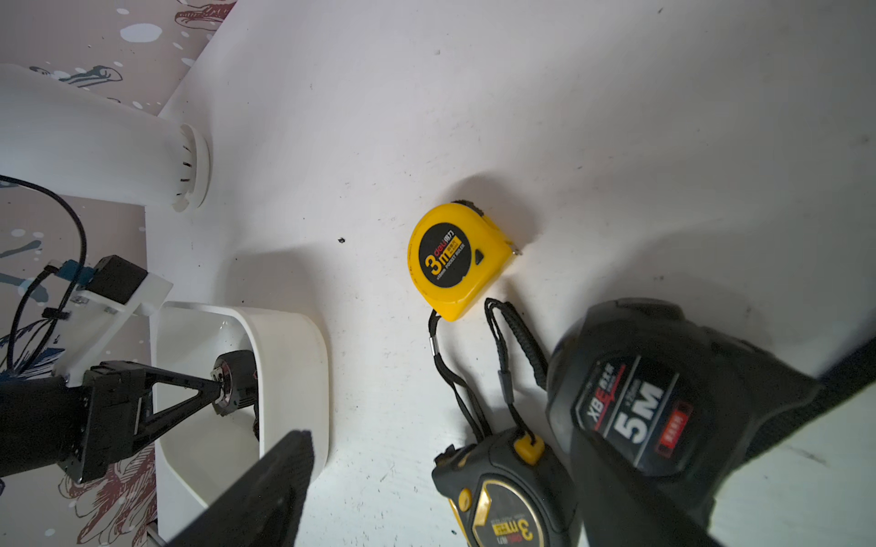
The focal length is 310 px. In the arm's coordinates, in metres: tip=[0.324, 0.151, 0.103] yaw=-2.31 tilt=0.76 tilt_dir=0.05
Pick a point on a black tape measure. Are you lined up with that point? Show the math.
Black tape measure: at (503, 479)
Spot straight below the gripper: (532, 375)
Offset right in the picture ≈ -0.006 m
Offset up in the picture ≈ -0.041 m
Picture right, in the arm's axes = (cos(yaw), sin(yaw)) = (cos(-2.31), sin(-2.31)) = (-0.674, -0.739)
Picture up, in the arm's axes = (-sin(yaw), cos(yaw)) = (0.739, -0.674)
Move = offset right * picture right + offset up * picture up = -0.006 * (-0.674, -0.739) + (-0.041) * (0.739, -0.674) = (-0.026, 0.032) m
Target = tip + move = (0.324, 0.151) + (-0.026, 0.032) = (0.298, 0.183) m
Length of the move = sqrt((-0.026)^2 + 0.032^2) = 0.041 m
Lined up (within 0.02 m)? 0.041 >= 0.02, so no
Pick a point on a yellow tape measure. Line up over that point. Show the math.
Yellow tape measure: at (460, 251)
Spot straight below the gripper: (532, 375)
Offset right in the picture ≈ -0.032 m
Offset up in the picture ≈ 0.064 m
Picture right, in the arm's axes = (cos(yaw), sin(yaw)) = (cos(-2.31), sin(-2.31)) = (-0.674, -0.739)
Picture up, in the arm's axes = (-sin(yaw), cos(yaw)) = (0.739, -0.674)
Move = offset right * picture right + offset up * picture up = -0.032 * (-0.674, -0.739) + 0.064 * (0.739, -0.674) = (0.069, -0.019) m
Target = tip + move = (0.324, 0.151) + (0.069, -0.019) = (0.393, 0.132) m
Length of the move = sqrt(0.069^2 + (-0.019)^2) = 0.072 m
Lined up to begin with (within 0.02 m)? 0.072 >= 0.02, so no
